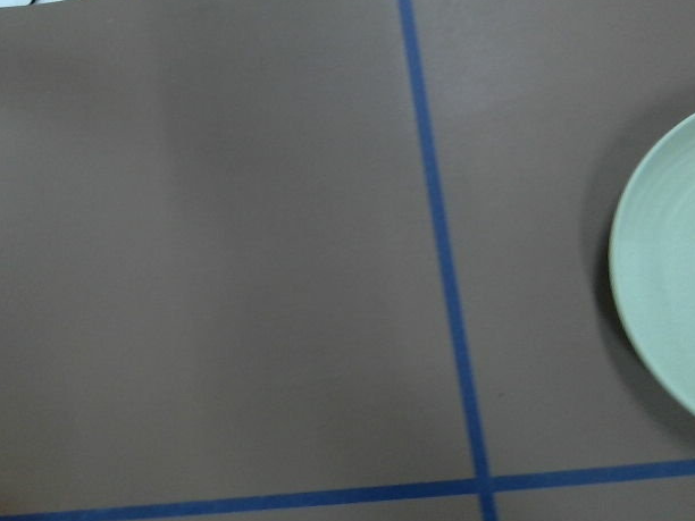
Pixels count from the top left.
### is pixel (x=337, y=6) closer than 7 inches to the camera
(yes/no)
No.

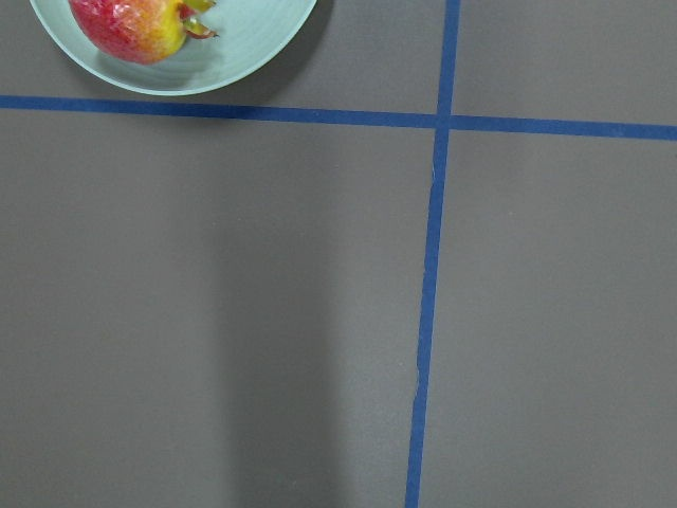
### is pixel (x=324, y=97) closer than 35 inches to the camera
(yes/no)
Yes.

